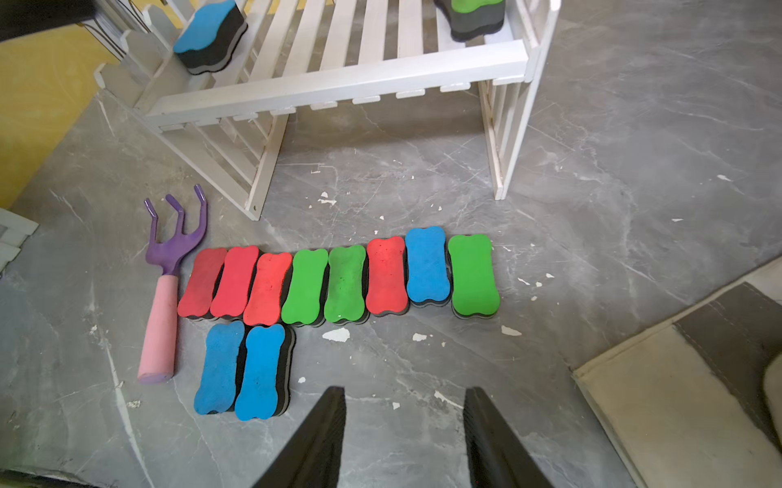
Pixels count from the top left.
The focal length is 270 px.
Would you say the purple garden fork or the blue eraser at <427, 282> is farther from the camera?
The purple garden fork.

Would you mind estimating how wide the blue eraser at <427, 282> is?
Around 3.5 cm.

